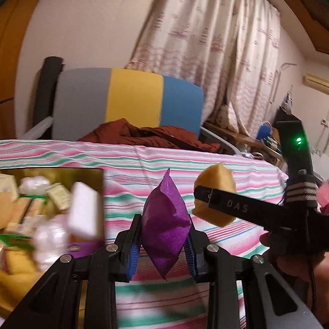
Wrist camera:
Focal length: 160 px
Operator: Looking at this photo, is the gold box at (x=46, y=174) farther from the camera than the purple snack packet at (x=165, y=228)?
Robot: Yes.
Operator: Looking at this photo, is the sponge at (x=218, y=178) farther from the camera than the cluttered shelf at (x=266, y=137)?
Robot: No.
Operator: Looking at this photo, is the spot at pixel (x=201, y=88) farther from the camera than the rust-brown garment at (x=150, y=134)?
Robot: Yes.
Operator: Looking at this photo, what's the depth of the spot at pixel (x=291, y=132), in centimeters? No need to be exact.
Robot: 11 cm.
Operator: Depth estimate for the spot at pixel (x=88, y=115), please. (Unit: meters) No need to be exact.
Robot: 0.89 m.
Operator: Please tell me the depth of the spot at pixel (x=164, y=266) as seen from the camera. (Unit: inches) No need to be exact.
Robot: 3 in.
